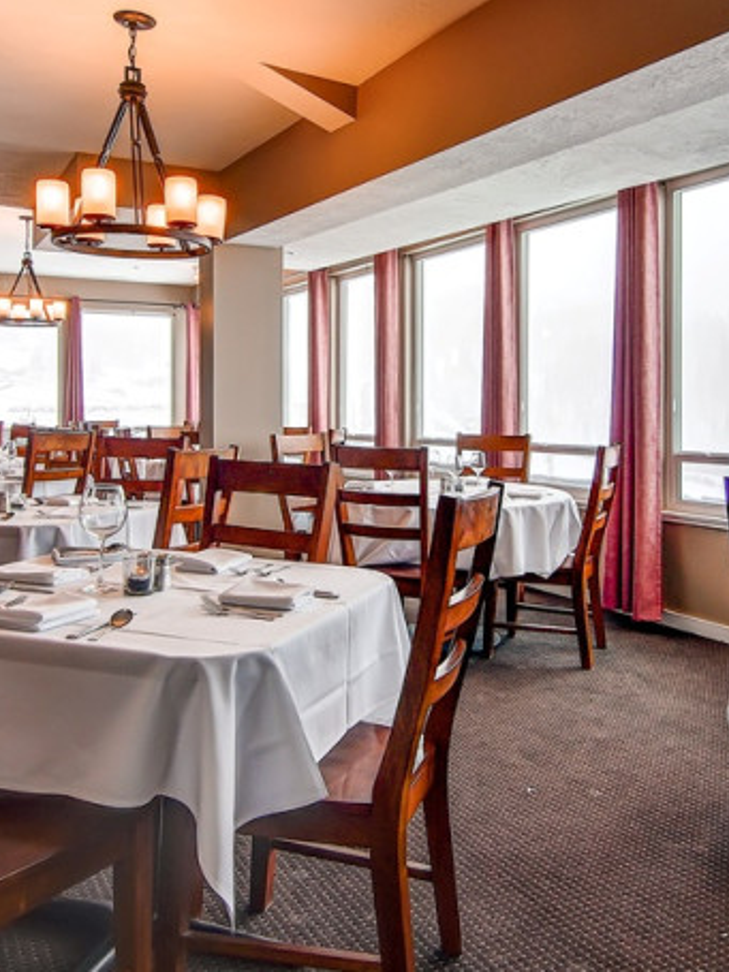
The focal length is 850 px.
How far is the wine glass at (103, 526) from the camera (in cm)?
195.1
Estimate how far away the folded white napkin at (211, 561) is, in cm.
209.4
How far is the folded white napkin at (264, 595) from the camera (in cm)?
171.7
